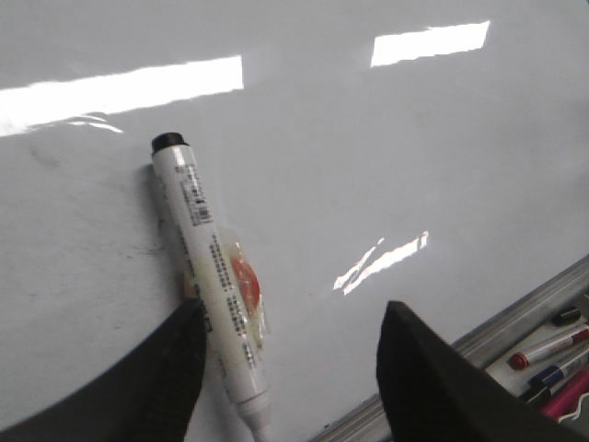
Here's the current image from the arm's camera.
> Report the depth value at the spot at (340, 156). (Unit: cm)
24.6
> Based on this photo, what's the distance between the spot at (286, 36) and the spot at (73, 420)? (Unit: cm)
22.3
> Depth of the spot at (352, 68) minus depth of the spot at (73, 420)? (Unit: cm)
20.3
> Can you tell how far the spot at (297, 415) is from the camera? (Unit: cm)
19.7
> distance camera the spot at (286, 36)
(Unit: cm)
24.9
> depth check: the spot at (388, 161) vs the spot at (190, 54), which is farther
spot at (388, 161)
> Please estimate how far the spot at (297, 415) lies from the spot at (352, 68). (Unit: cm)
18.7
